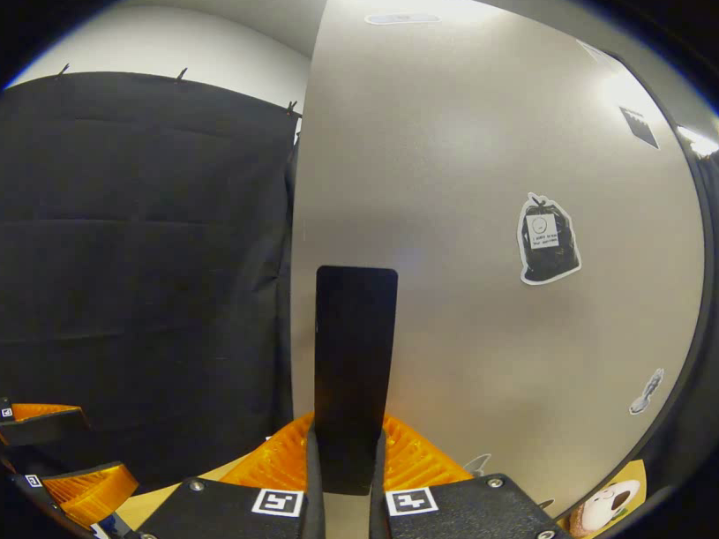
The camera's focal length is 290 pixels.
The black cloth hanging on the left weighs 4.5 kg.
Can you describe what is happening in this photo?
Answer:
A gripper with orange fingers is at a black, bar-shaped handle in front of a large, smooth, silvery-beige panel that looks like a door. The panel has several stickers on it, and a black cloth hangs from clips on the left. Another pair of orange fingers can be seen at the lower left.
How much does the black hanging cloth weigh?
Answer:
The black hanging cloth weighs 4.5 kg.
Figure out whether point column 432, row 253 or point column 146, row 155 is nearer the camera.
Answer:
Point column 432, row 253
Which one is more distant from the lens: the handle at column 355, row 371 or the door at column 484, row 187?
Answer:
The door
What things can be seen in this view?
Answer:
Orange gripper fingers, black handle, silvery-beige panel, stickers, black cloth, clips, black-and-white markers
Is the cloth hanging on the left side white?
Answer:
No, the cloth hanging on the left is black.
